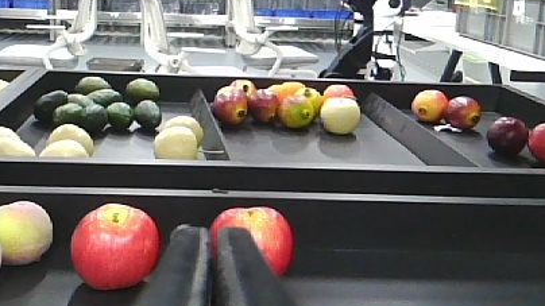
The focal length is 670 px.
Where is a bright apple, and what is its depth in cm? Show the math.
Position in the image: (116, 239)
Endpoints: (70, 246), (159, 246)
Apparent size = 159 - 70 = 89 px
True size ~ 9.7 cm
Depth = focal length * true size / apparent size = 670 * 9.7 / 89 = 73.0 cm
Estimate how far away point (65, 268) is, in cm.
78.9
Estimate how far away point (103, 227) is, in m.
0.72
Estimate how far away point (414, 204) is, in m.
0.86
